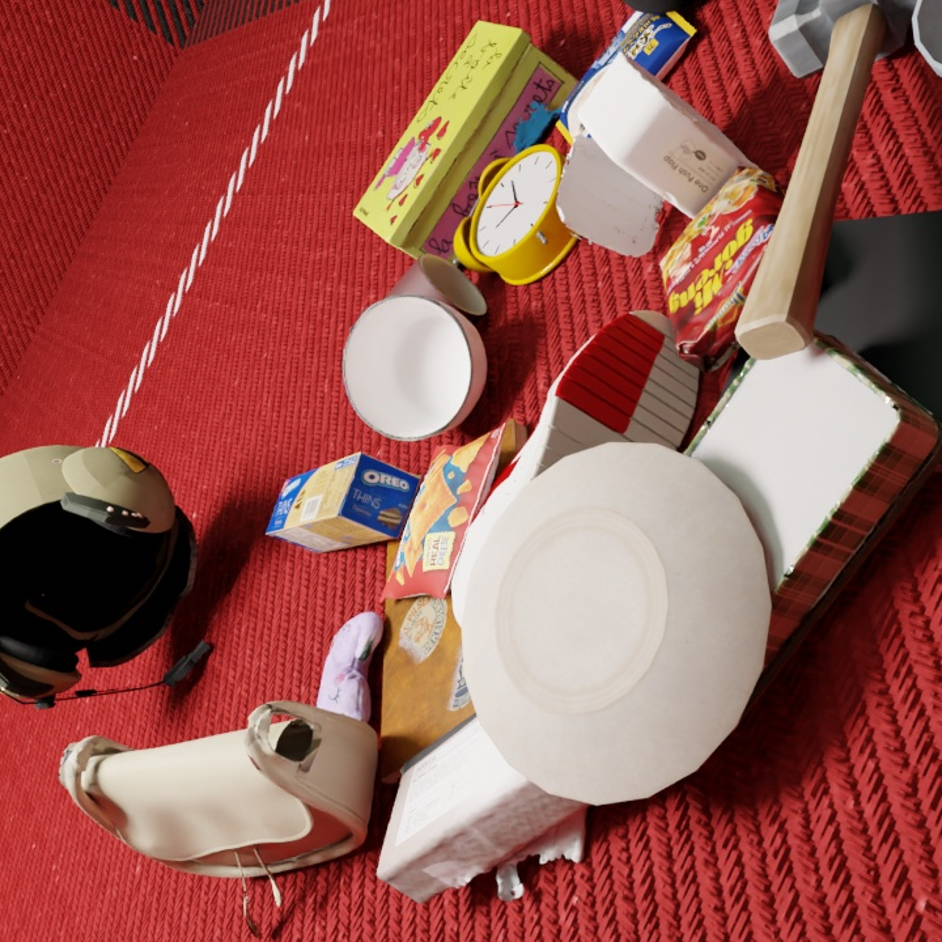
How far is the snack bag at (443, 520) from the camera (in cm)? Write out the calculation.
Edge pixels: (507, 421), (422, 595)
Real span: about 14.1 cm
Span in pixels = sqrt((507 - 422)^2 + (595 - 421)^2) = 194 px
Focal length: about 1200 px
Depth = focal length * real span / span in pixels = 1200 * 14.1 / 194 = 87.2 cm
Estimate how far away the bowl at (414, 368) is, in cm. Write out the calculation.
Edge pixels: (411, 295), (411, 441)
Real span: about 11.7 cm
Span in pixels = 441 - 295 = 146 px
Depth = focal length * real span / span in pixels = 1200 * 11.7 / 146 = 96.2 cm
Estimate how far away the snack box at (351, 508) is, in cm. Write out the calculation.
Edge pixels: (276, 502), (412, 502)
Real span: about 11.3 cm
Span in pixels = 412 - 276 = 136 px
Depth = focal length * real span / span in pixels = 1200 * 11.3 / 136 = 99.7 cm
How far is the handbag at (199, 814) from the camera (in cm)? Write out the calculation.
Edge pixels: (59, 774), (376, 774)
Real span: about 22.2 cm
Span in pixels = 376 - 59 = 317 px
Depth = focal length * real span / span in pixels = 1200 * 22.2 / 317 = 84.0 cm
